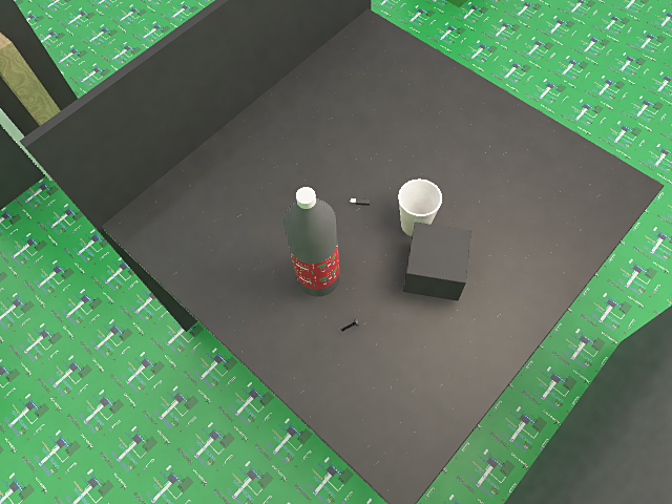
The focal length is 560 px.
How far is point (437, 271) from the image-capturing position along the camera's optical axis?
3.409 ft

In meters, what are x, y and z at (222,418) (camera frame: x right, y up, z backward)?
(-0.349, -0.510, -1.710)

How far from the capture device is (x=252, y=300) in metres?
1.125

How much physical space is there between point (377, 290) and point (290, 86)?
578 mm

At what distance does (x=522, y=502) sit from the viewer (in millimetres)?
1381

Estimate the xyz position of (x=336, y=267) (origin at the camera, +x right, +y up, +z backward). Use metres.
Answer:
(0.001, -0.029, -1.057)

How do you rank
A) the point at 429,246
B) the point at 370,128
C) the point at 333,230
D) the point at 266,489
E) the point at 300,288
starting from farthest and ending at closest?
the point at 266,489 > the point at 370,128 > the point at 300,288 > the point at 429,246 > the point at 333,230

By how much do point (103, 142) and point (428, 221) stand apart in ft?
2.133

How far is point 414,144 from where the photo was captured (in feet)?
4.208

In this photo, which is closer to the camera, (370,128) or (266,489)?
(370,128)

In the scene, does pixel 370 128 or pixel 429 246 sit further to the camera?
pixel 370 128

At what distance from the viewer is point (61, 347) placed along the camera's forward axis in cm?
183.1

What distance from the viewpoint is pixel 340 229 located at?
1191 mm

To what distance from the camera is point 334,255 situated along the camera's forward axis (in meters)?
1.006

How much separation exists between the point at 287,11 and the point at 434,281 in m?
0.691

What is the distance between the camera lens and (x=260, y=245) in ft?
3.874

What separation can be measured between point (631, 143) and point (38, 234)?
7.294 feet

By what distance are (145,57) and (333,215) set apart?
1.549 ft

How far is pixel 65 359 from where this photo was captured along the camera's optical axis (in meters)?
1.812

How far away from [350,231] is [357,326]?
213 mm

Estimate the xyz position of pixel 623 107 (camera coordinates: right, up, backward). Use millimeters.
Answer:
(1123, 565, -2185)

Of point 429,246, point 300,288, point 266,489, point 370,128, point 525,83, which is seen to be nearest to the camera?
point 429,246

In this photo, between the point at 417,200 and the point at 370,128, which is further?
the point at 370,128
